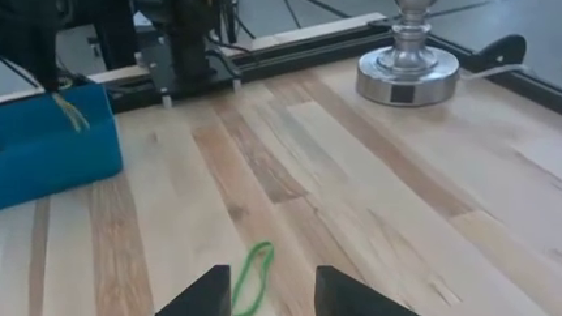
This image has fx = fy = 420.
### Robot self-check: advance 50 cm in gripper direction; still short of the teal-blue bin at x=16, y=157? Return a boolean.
False

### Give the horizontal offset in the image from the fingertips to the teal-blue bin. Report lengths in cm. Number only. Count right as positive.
-23

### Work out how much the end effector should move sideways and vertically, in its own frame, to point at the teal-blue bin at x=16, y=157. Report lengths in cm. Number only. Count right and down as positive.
-23, 5

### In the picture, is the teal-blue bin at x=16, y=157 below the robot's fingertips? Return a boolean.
False

